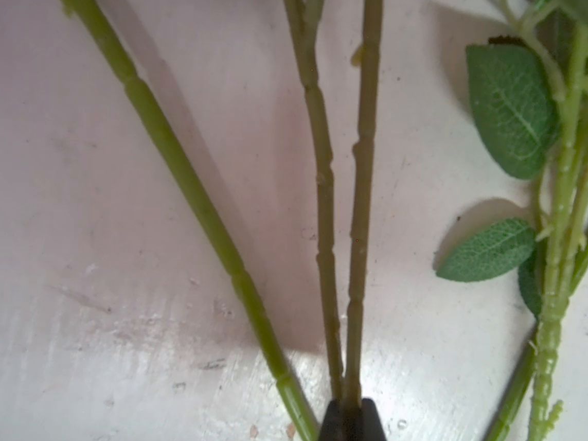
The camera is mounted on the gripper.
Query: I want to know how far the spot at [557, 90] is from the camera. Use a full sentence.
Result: The estimated depth of the spot at [557, 90] from the camera is 8.5 cm.
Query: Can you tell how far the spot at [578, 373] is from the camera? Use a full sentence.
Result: The spot at [578, 373] has a depth from the camera of 12.1 cm.
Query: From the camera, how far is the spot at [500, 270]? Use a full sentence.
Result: The distance from the camera to the spot at [500, 270] is 10.5 cm.
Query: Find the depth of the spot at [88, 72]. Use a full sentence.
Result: The camera is separated from the spot at [88, 72] by 9.2 cm.
